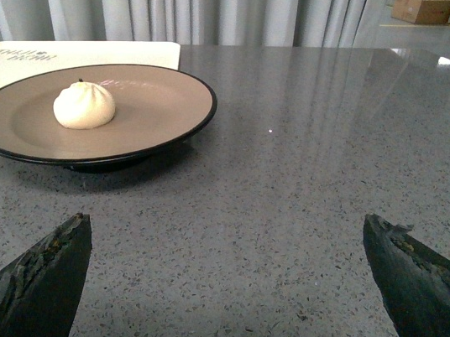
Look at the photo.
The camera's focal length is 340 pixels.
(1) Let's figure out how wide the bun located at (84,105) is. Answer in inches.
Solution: It's about 2 in across.
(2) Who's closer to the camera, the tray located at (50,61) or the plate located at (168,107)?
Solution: The plate sits closer.
